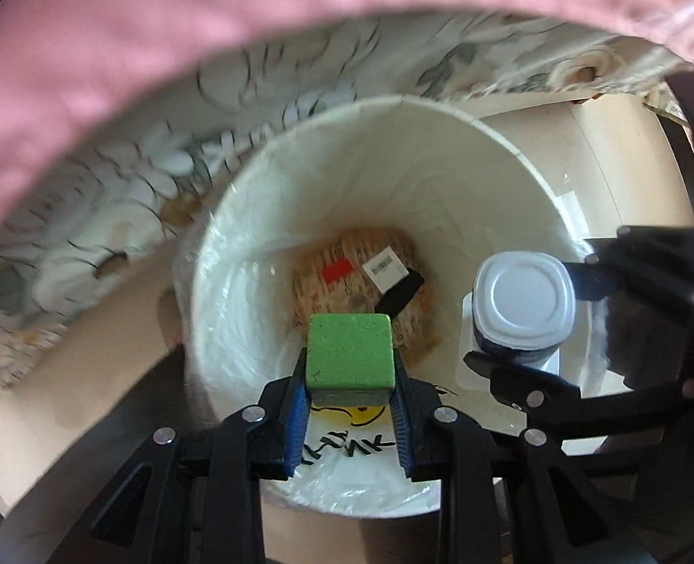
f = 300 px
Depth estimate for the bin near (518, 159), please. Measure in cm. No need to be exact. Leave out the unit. 15
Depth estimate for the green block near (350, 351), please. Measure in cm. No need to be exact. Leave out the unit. 10
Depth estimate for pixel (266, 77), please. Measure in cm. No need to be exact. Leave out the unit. 9
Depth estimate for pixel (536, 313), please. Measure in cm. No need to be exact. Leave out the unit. 10
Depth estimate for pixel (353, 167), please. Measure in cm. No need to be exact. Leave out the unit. 22
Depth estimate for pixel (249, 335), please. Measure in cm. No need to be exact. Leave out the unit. 21
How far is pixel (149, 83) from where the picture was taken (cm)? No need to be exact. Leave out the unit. 6
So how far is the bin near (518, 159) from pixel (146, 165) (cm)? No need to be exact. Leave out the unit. 20
